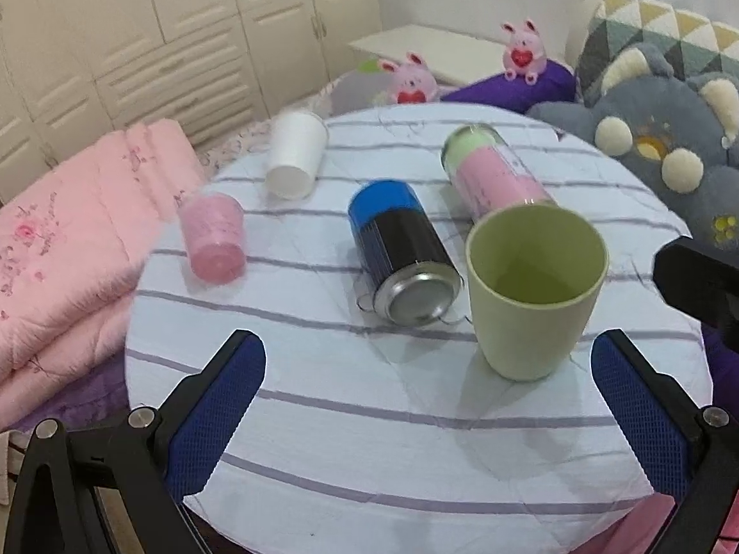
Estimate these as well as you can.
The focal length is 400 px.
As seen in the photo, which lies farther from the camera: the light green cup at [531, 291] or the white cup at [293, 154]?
The white cup.
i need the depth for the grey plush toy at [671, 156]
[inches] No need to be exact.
Around 27 inches.
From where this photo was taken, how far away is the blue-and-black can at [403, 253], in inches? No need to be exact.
Around 10 inches.
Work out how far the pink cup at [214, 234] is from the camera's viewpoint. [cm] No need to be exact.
Around 31 centimeters.
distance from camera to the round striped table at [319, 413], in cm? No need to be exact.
Around 24 centimeters.
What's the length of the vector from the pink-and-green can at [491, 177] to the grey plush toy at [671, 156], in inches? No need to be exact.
Around 24 inches.
